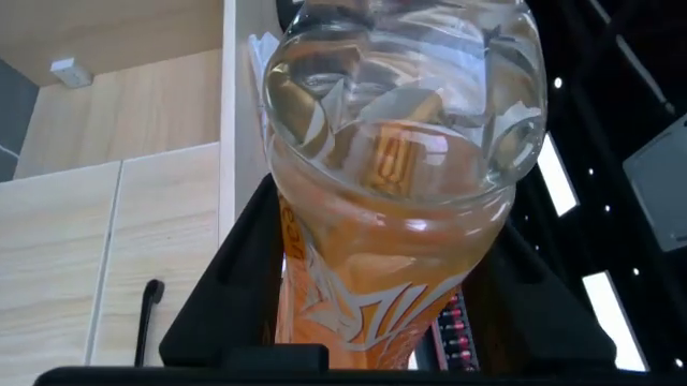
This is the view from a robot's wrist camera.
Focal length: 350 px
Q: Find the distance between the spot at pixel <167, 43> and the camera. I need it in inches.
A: 44.9 inches
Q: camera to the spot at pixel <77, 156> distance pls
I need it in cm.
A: 111.5 centimetres
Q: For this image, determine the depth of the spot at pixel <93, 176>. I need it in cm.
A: 38.2 centimetres
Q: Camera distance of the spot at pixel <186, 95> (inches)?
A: 44.2 inches
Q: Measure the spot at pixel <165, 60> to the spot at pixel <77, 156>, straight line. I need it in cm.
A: 42.0 centimetres
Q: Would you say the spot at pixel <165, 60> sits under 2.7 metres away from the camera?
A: Yes
